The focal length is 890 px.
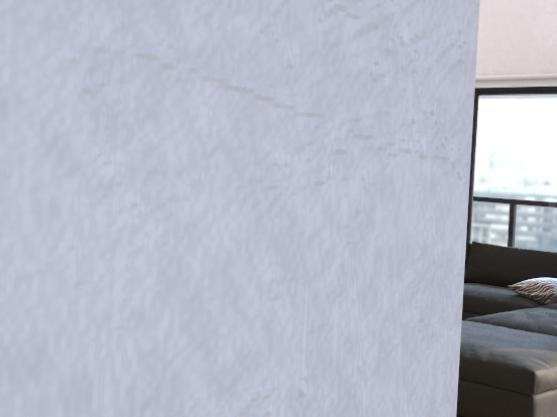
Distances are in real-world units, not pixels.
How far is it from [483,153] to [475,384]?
3983 millimetres

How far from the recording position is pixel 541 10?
25.7ft

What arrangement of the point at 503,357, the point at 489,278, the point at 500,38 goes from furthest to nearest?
the point at 500,38, the point at 489,278, the point at 503,357

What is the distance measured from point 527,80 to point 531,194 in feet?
3.28

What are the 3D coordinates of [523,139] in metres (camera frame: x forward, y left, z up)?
(8.07, -2.14, 0.61)

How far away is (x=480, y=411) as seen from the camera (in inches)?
183

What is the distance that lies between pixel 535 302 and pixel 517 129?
1938 mm

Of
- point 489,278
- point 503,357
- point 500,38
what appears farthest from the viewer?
point 500,38

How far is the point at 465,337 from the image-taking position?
5.01 metres

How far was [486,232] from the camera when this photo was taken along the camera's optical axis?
27.2ft

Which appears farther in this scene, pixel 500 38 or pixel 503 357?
pixel 500 38

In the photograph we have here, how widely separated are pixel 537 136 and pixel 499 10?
3.86 ft

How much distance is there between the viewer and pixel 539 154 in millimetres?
7964

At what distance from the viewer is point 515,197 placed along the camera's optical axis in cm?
812

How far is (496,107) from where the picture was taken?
8221mm

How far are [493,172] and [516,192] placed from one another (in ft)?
0.91

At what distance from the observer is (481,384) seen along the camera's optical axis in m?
4.66

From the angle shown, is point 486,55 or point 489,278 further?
point 486,55

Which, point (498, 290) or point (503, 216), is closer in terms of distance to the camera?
point (498, 290)

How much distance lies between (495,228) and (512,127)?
0.91 metres

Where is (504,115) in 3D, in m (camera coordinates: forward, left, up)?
(8.18, -2.01, 0.84)

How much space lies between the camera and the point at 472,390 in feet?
15.4

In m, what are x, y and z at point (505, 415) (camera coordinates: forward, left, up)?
(4.57, -1.11, -1.02)
